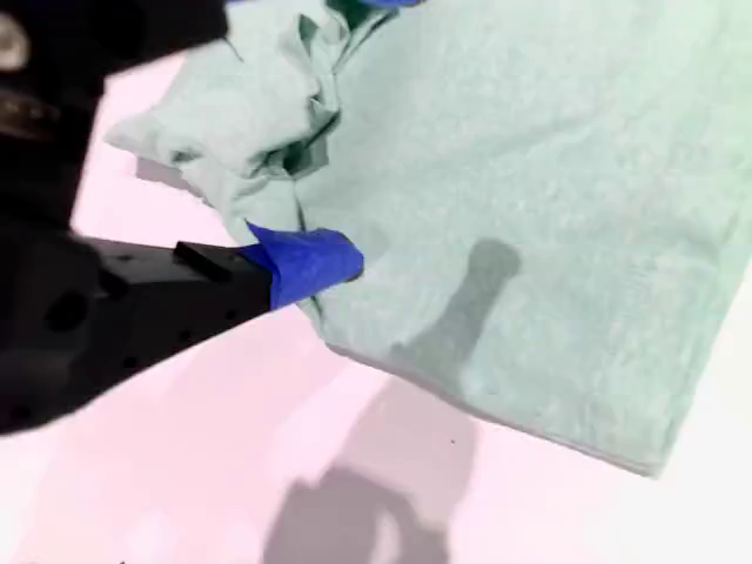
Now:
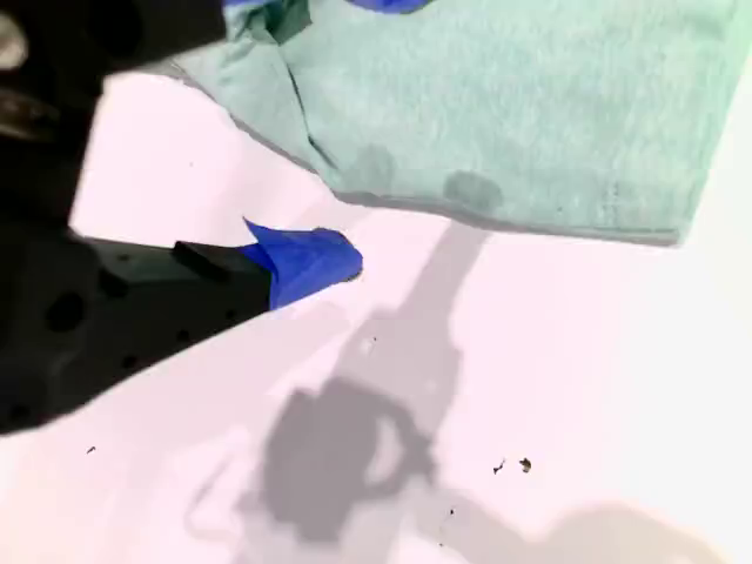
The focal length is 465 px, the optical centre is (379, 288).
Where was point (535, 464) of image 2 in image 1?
out of view
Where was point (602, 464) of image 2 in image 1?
out of view
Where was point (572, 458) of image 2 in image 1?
out of view
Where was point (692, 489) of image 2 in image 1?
out of view
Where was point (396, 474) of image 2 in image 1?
out of view
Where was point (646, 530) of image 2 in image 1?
out of view
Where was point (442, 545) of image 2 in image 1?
out of view
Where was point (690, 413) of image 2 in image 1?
out of view
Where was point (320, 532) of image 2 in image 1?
out of view
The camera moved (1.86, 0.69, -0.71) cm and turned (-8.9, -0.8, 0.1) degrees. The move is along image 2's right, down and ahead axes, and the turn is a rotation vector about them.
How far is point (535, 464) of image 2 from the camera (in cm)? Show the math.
Same point in image 1: out of view, so can't triangulate
Depth ≈ 10.0 cm
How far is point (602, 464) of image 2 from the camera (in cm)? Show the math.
Same point in image 1: out of view, so can't triangulate
Depth ≈ 9.3 cm
